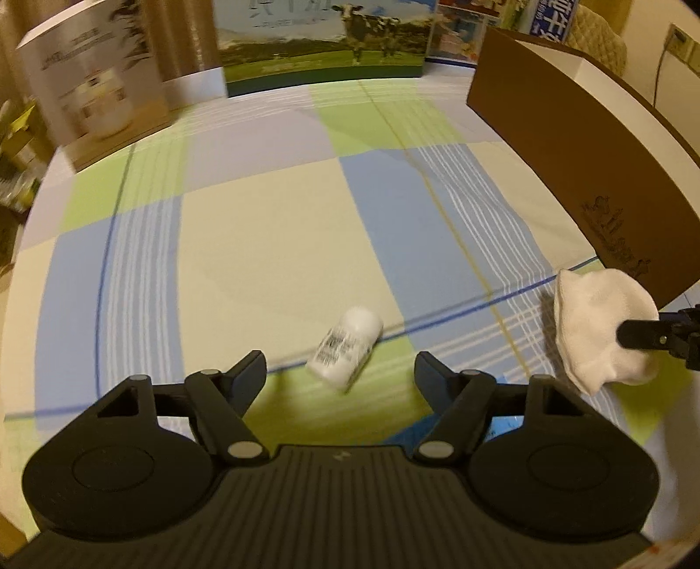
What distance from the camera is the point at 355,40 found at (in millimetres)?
326

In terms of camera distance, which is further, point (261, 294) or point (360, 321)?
point (261, 294)

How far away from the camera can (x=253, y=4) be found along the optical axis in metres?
0.250

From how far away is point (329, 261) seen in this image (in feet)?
0.761

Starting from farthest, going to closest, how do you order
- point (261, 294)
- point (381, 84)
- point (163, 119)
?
point (381, 84), point (163, 119), point (261, 294)

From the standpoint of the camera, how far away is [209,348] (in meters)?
0.194

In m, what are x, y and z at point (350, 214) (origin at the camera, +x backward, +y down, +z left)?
(-0.254, -0.050, -0.006)

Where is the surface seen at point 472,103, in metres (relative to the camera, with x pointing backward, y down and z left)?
(-0.353, -0.226, -0.167)

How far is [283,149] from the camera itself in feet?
0.960

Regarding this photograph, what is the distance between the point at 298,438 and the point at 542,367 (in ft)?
0.568

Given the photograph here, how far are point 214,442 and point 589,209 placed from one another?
1.126ft

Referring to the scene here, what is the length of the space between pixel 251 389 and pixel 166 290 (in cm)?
13.3

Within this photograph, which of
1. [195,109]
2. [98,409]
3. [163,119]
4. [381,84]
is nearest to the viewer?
[98,409]

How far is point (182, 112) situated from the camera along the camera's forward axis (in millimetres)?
329

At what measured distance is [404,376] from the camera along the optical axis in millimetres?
193

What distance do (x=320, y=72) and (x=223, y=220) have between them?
0.819 feet

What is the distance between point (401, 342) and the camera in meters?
0.204

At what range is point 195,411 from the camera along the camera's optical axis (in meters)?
0.075

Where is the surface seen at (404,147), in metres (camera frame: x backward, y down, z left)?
(-0.304, -0.131, -0.062)

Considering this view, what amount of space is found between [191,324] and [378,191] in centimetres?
18.1

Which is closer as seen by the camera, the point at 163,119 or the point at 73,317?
the point at 73,317

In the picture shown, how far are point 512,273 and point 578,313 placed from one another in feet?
0.227

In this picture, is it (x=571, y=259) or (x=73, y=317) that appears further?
(x=571, y=259)
